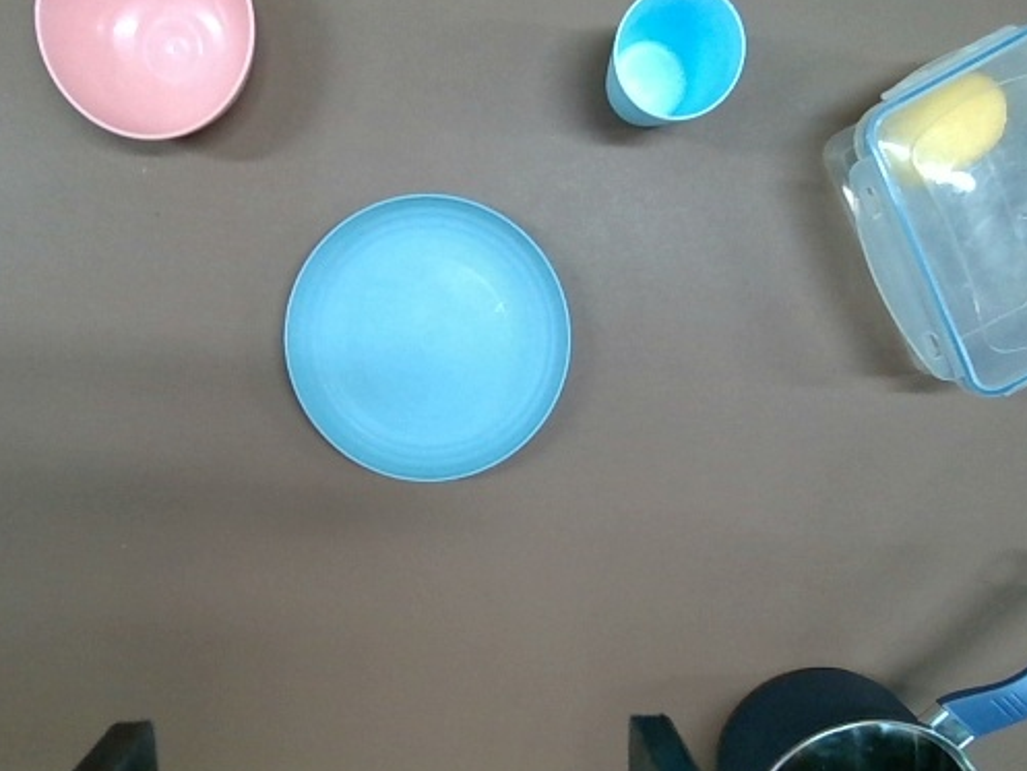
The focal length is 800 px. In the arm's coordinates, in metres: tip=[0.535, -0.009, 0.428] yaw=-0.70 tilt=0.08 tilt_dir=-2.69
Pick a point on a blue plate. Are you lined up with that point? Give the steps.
Blue plate: pixel (430, 340)
Going straight down, the gripper lands at: (448, 407)
Error right in the picture ≈ -0.011 m
Error up in the picture ≈ 0.049 m
Picture right, in the arm's axes = (cos(yaw), sin(yaw)) = (cos(-0.70), sin(-0.70)) = (0.765, -0.644)
Picture up, in the arm's axes = (-sin(yaw), cos(yaw)) = (0.644, 0.765)
Move = error right × picture right + error up × picture up = -0.011 × (0.765, -0.644) + 0.049 × (0.644, 0.765) = (0.023, 0.045) m
New position = tip + move = (0.535, -0.009) + (0.023, 0.045) = (0.558, 0.036) m
Length of the move = √(0.023² + 0.045²) = 0.051 m
Lined up (within 0.02 m)? 0.051 ≥ 0.02, so no
